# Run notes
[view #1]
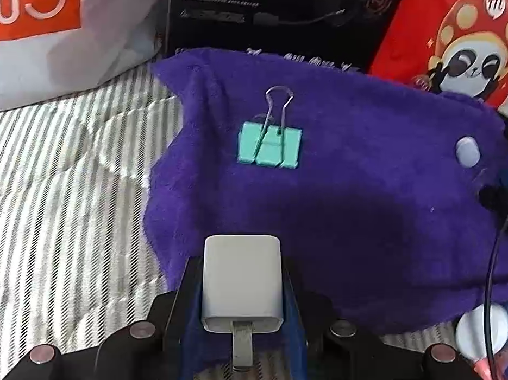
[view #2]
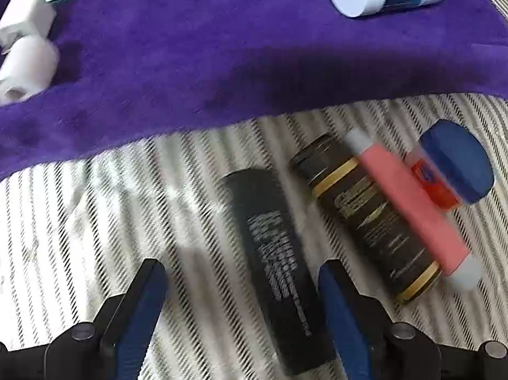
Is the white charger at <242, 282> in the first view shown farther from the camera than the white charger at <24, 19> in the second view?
No
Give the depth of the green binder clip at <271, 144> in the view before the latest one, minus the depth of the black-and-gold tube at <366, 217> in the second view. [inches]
4 inches
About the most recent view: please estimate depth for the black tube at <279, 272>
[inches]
5 inches
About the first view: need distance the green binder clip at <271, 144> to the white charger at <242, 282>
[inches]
6 inches
